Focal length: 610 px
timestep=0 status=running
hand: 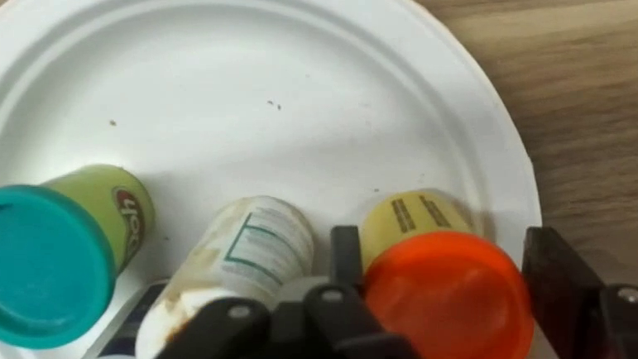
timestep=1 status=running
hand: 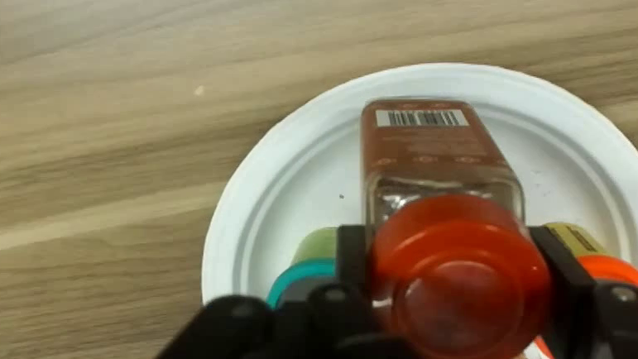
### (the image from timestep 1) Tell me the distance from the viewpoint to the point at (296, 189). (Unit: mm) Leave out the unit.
282

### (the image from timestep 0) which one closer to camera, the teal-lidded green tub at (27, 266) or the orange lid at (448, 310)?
orange lid

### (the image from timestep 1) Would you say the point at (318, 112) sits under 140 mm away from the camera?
No

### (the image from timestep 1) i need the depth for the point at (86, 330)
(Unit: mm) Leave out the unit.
319

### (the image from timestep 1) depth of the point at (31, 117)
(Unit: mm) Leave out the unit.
285

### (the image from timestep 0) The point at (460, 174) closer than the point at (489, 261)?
No

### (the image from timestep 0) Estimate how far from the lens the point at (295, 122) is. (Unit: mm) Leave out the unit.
215

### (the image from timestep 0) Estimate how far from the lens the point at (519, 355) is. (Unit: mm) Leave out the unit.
160

